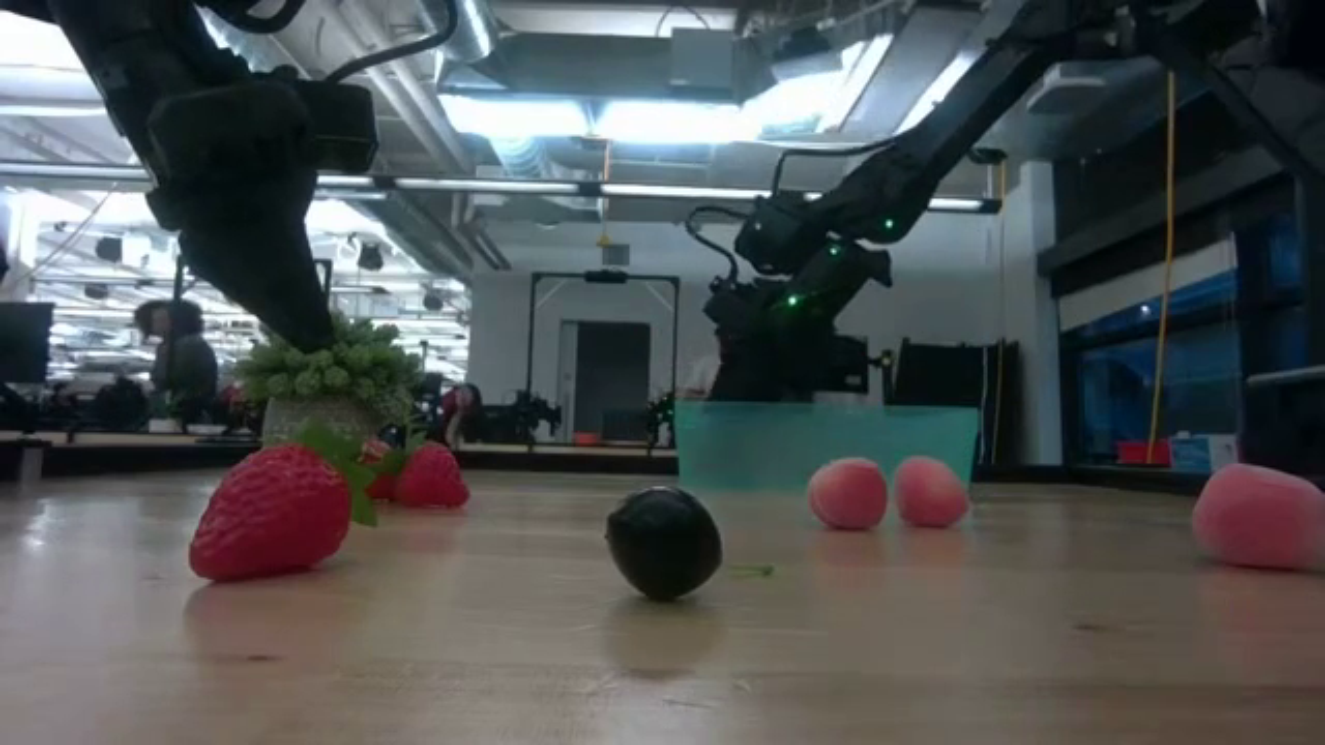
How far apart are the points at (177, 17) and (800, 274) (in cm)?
47.8
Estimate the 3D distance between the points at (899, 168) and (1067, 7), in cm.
16.0
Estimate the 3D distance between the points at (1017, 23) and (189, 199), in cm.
59.0
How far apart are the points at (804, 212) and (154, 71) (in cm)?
48.1
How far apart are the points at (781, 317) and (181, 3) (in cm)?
46.8
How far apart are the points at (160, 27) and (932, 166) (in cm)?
53.6
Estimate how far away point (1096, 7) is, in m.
0.488
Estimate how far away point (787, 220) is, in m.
0.655
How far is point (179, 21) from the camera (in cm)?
32.1
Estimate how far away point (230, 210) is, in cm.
30.3
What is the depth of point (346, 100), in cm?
35.7
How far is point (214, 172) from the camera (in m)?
0.300
